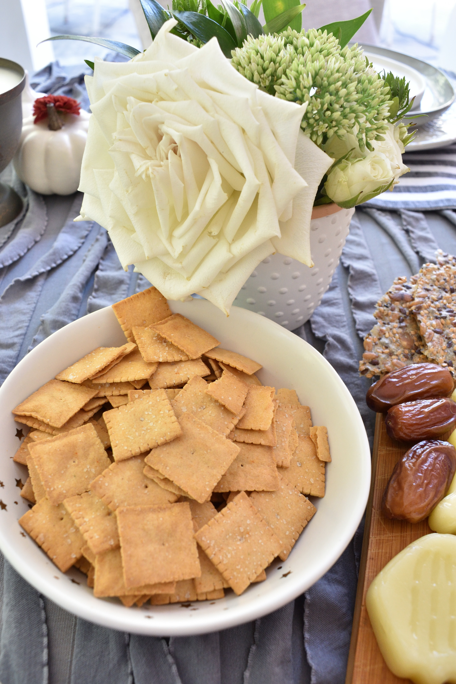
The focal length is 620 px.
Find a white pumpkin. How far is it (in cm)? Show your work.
Location: (52, 154)
Opposite edges: (33, 189), (81, 109)
Size in pixels = √((81 - 33)² + (189 - 109)²) = 93 px
Physical size ≈ 8.3 cm
Depth = focal length × physical size / size in pixels = 620 × 8.3 / 93 = 55.3 cm
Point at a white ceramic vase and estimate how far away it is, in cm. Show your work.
Location: (295, 278)
Opposite edges: (262, 315), (353, 209)
Size in pixels = √((353 - 262)² + (315 - 209)²) = 140 px
Physical size ≈ 8.8 cm
Depth = focal length × physical size / size in pixels = 620 × 8.8 / 140 = 39.0 cm
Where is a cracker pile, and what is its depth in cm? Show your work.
Location: (168, 462)
Opposite edges: (15, 416), (313, 509)
Size in pixels = √((313 - 15)² + (509 - 416)²) = 312 px
Physical size ≈ 16.3 cm
Depth = focal length × physical size / size in pixels = 620 × 16.3 / 312 = 32.4 cm
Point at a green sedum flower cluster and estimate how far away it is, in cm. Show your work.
Location: (319, 82)
Opposite edges: (245, 40), (386, 124)
Size in pixels = √((386 - 245)² + (124 - 40)²) = 164 px
Physical size ≈ 8.1 cm
Depth = focal length × physical size / size in pixels = 620 × 8.1 / 164 = 30.6 cm
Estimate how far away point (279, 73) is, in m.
0.31
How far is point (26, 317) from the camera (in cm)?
47.5
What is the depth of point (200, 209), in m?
0.31
